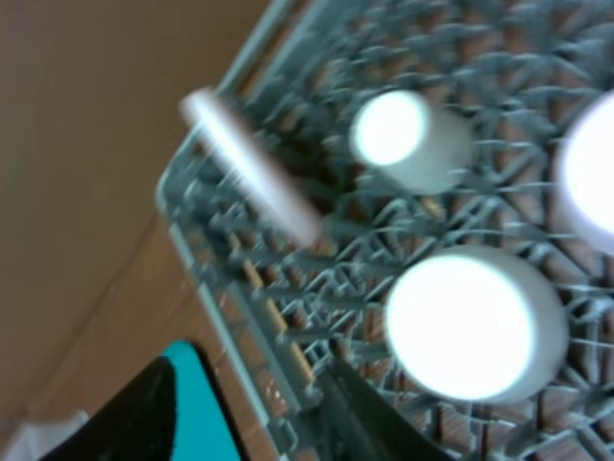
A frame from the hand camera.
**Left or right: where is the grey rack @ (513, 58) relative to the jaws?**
right

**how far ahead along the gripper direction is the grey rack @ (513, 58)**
around 30.4 centimetres

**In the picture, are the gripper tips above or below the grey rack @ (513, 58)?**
below

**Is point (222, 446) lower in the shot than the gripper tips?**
yes

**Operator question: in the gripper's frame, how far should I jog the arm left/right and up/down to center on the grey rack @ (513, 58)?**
right 22.1 centimetres, up 5.4 centimetres

